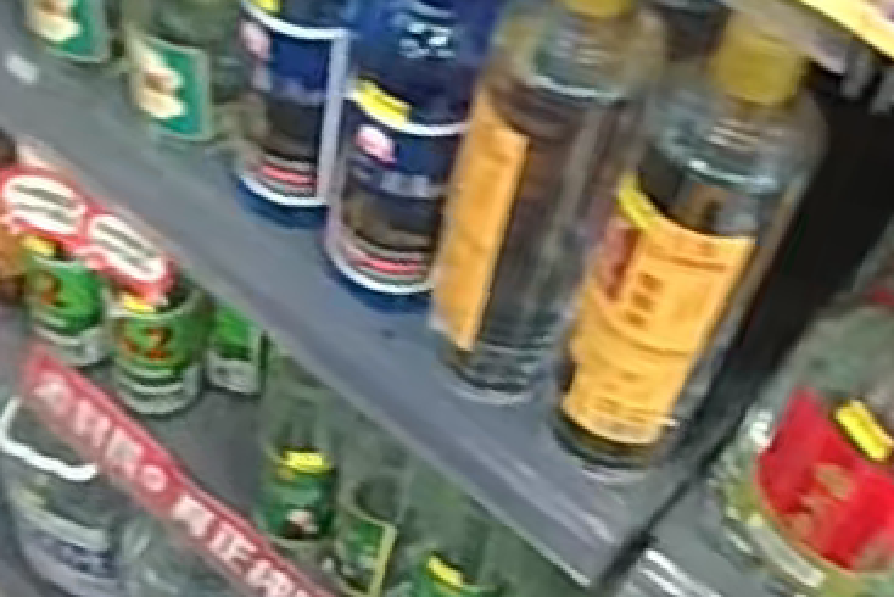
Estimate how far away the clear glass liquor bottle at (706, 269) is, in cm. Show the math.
Endpoints: (789, 39), (586, 461)
Physical size ≈ 18.8 cm
Apparent size = √((789 − 586)² + (461 − 39)²) = 468 px
Focal length ≈ 1490 px
Distance = focal length × physical size ÷ apparent size = 1490 × 18.8 ÷ 468 = 59.9 cm
